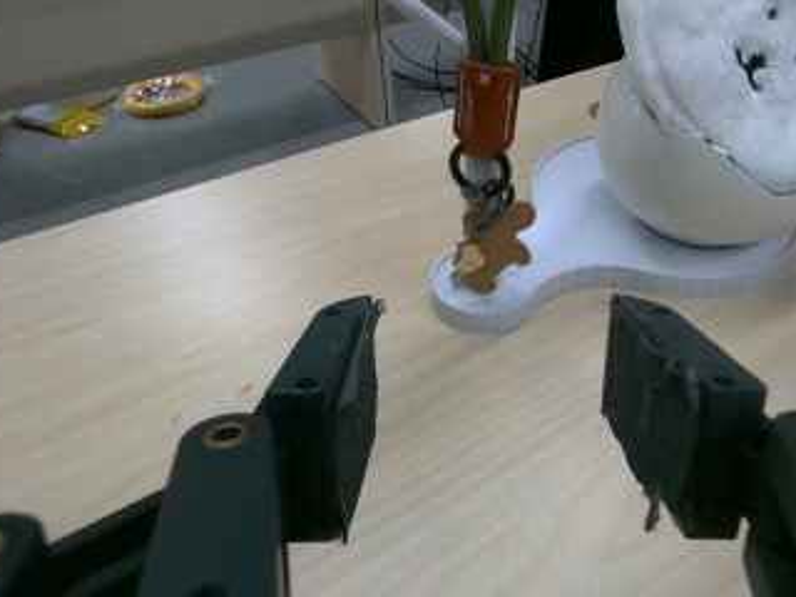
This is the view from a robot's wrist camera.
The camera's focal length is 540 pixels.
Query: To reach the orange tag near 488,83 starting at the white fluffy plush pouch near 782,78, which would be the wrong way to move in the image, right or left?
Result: right
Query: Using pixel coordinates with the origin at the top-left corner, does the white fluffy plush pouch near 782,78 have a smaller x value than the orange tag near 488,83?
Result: no
